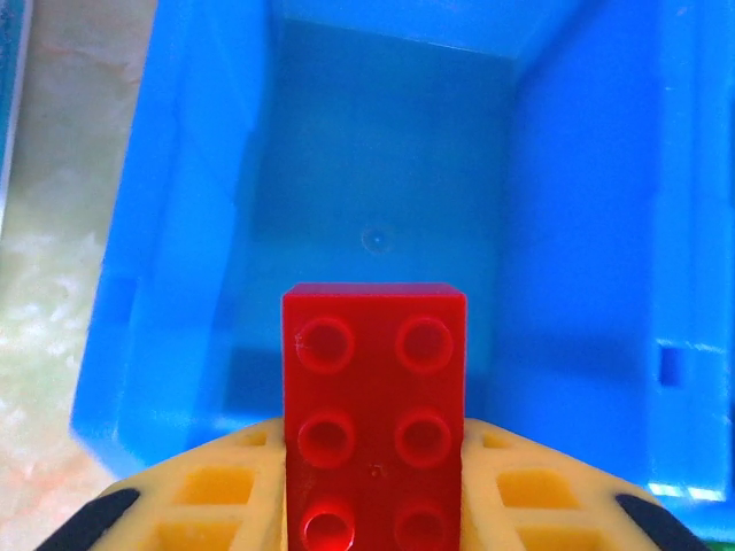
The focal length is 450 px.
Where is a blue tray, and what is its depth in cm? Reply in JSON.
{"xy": [526, 154], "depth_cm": 21.2}
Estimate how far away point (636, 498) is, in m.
0.061
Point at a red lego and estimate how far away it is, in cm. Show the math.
Position in the image: (373, 352)
Endpoints: (285, 417), (463, 417)
Apparent size = 463 - 285 = 178 px
True size ~ 3.1 cm
Distance from the camera = focal length * true size / apparent size = 450 * 3.1 / 178 = 7.8 cm
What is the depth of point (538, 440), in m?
0.178
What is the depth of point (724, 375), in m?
0.120
